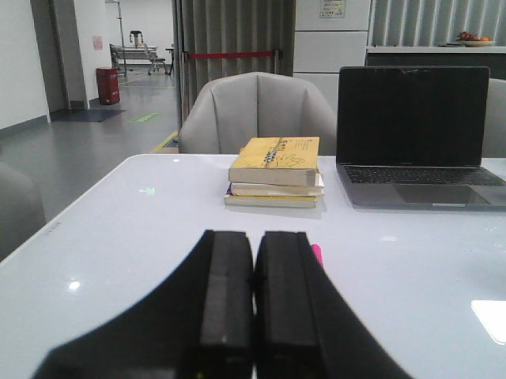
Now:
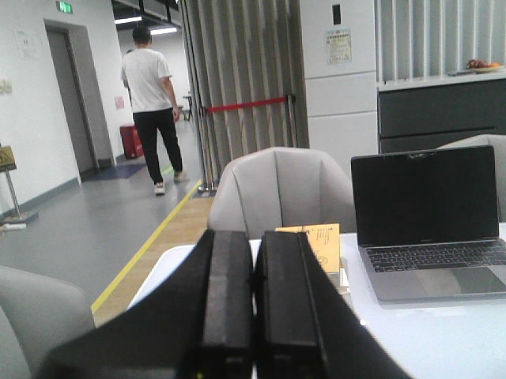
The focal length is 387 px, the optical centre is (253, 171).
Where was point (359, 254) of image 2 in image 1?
[336, 170]
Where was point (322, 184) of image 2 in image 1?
[305, 112]
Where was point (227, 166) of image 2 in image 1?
[205, 86]
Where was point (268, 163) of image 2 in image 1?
[249, 87]
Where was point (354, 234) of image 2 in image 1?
[333, 157]
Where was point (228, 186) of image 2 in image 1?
[204, 104]
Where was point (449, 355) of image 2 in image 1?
[424, 250]
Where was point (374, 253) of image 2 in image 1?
[352, 169]
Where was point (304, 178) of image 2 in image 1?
[286, 105]
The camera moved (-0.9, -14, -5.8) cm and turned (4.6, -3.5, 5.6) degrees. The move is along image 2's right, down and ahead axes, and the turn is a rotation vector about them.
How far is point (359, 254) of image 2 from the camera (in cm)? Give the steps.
Match in image 1: (336, 170)
Lens distortion: small
Without the rotation = (336, 170) rotated by (-4.6, 3.5, -5.6) degrees = (362, 192)
Shift in y = 192 - 254 = -62 px
Pixels from centre = 192 - 171 = 21 px
Depth = (focal length * move down - pixels from centre * move ahead) / shift = (387 * (-14) - 21 * (-5.8)) / (-62) = (-5418 - (-121.8)) / (-62) = -5296.2 / (-62) = 85.4 cm
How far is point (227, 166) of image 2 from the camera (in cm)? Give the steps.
Match in image 1: (205, 86)
Lens distortion: small
Without the rotation = (205, 86) rotated by (-4.6, 3.5, -5.6) degrees = (223, 122)
Shift in y = 122 - 166 = -44 px
Pixels from centre = 122 - 171 = -49 px
Depth = (focal length * move down - pixels from centre * move ahead) / shift = (387 * (-14) - (-49) * (-5.8)) / (-44) = (-5418 - 284.2) / (-44) = -5702.2 / (-44) = 129.6 cm
